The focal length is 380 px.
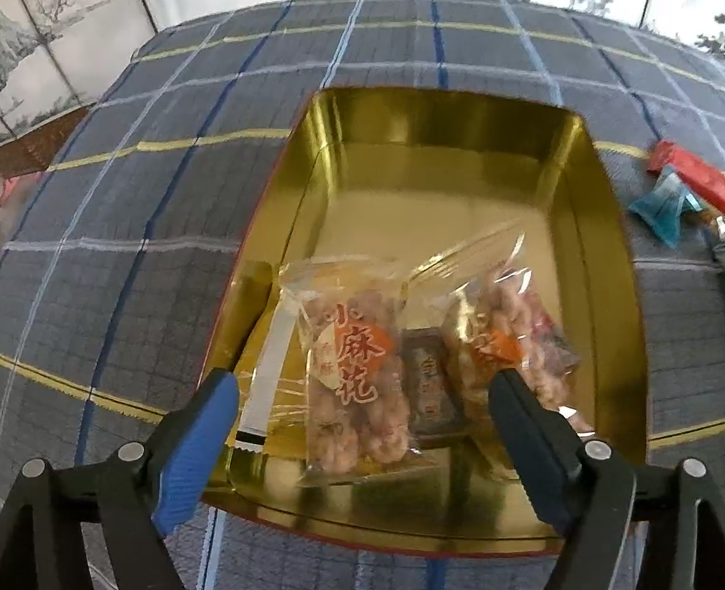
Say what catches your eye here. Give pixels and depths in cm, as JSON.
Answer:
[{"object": "counter", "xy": [131, 296], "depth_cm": 21.5}, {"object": "twist-snack bag", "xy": [356, 376], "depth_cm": 13.9}]

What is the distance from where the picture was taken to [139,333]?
202 mm

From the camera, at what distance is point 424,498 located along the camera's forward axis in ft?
0.50

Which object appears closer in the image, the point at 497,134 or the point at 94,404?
the point at 94,404

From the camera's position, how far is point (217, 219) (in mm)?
237

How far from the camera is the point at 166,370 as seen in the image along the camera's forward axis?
0.621ft

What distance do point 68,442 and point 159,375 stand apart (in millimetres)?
86

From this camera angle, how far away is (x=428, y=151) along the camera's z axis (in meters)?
0.25

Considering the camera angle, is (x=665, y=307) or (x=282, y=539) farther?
(x=665, y=307)

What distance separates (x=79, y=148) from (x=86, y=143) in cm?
1.0

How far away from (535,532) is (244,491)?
0.451ft

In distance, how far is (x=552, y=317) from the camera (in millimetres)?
186

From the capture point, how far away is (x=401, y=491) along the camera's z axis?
6.09 inches

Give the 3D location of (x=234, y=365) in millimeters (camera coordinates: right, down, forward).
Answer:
(-58, 32, 165)

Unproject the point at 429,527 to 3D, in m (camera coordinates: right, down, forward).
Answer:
(0.029, 0.104, 0.145)

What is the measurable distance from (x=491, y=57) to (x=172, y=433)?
0.40 metres

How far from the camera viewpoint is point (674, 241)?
0.19 m

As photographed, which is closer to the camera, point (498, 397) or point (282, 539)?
point (498, 397)
